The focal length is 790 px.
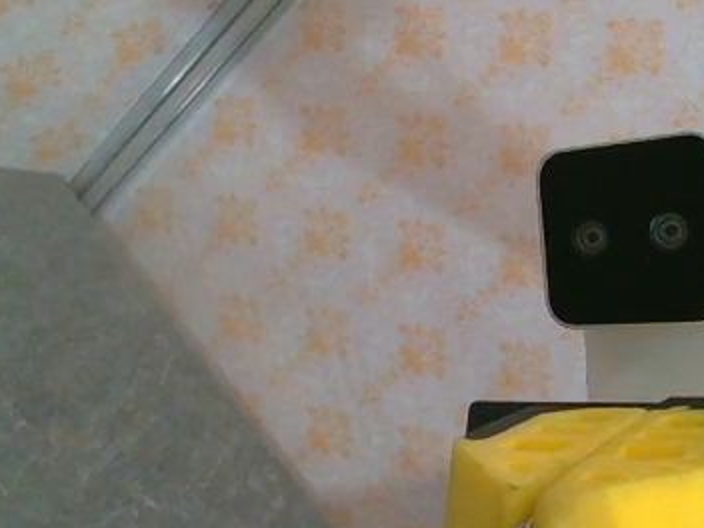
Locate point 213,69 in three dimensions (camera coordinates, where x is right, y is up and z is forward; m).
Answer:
(-0.126, 0.180, 0.765)

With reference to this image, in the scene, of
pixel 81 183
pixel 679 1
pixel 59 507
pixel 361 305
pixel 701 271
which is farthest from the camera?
pixel 81 183

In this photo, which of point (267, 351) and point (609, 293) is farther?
point (267, 351)

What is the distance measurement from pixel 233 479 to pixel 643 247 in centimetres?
53.8

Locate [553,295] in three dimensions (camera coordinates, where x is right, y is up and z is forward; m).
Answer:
(0.047, -0.007, 0.181)

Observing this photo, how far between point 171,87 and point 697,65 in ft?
1.549

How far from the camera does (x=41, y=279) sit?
66.3 cm

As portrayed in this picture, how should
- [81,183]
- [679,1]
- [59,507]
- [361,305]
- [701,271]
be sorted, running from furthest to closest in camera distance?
[81,183] > [361,305] > [679,1] > [59,507] > [701,271]

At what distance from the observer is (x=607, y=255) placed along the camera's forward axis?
174 mm

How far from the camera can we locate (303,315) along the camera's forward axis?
29.84 inches

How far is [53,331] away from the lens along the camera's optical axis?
630 mm

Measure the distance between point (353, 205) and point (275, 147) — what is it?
0.097m

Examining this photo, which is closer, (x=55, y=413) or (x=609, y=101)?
(x=55, y=413)

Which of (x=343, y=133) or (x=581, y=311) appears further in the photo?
(x=343, y=133)

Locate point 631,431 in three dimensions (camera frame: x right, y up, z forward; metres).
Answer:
(0.046, -0.028, 0.125)

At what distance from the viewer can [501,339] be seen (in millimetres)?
680

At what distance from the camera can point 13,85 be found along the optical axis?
26.43 inches

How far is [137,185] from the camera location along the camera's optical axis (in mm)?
827

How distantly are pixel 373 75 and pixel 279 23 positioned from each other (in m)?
0.107

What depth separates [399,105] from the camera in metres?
0.714

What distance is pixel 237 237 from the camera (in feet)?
2.575

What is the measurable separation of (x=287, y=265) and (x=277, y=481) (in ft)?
0.664
